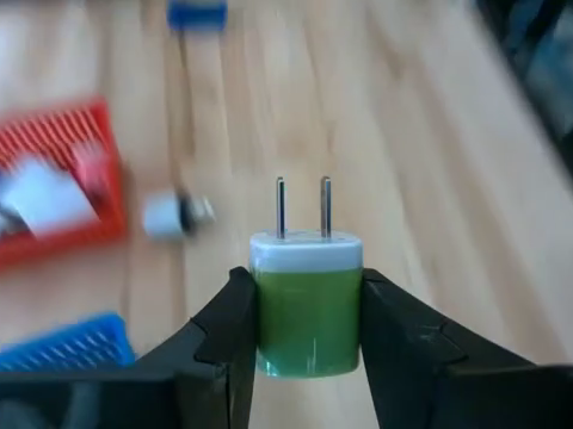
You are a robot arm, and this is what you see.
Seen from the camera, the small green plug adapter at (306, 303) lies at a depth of 9 cm.
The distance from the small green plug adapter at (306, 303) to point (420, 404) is 3 cm.
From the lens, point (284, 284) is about 9 cm away.
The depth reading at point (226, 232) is 30 cm.
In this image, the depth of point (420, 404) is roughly 7 cm.
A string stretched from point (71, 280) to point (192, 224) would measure 10 cm.
